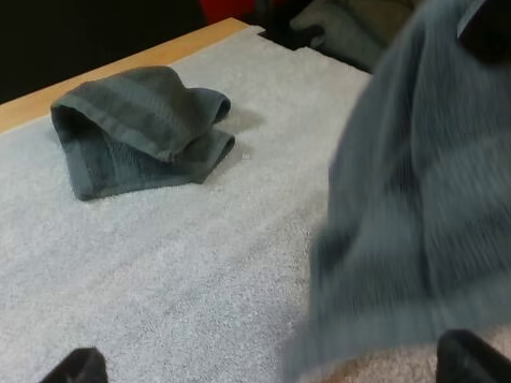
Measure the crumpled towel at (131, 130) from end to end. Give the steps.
Real span ≈ 17.2 cm
Edge pixels: (60, 142), (225, 116)
Apparent span = √((225 - 60)² + (142 - 116)²) = 167 px
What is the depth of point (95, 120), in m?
0.60
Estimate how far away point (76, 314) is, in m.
0.48
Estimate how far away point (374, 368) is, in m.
0.45
